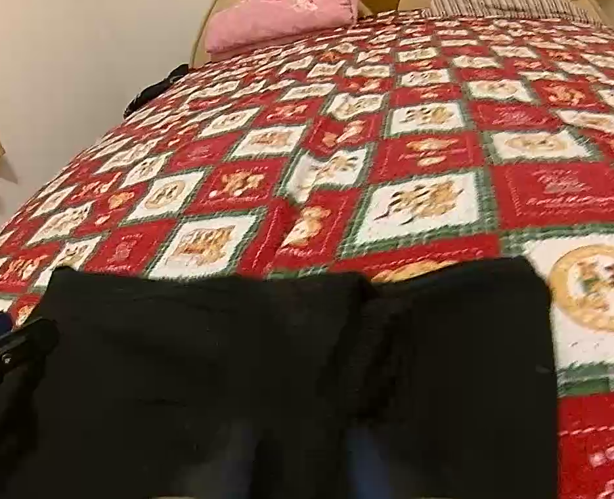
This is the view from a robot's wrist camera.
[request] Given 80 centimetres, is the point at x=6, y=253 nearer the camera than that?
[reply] yes
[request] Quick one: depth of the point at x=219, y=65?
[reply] I'd say 135.4 centimetres.
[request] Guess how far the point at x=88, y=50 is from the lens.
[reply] The point at x=88, y=50 sits about 167.4 centimetres away.
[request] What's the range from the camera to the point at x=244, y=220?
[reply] 32.9 centimetres from the camera.
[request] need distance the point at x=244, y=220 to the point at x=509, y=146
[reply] It's about 22.4 centimetres.
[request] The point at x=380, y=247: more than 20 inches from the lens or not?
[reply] no
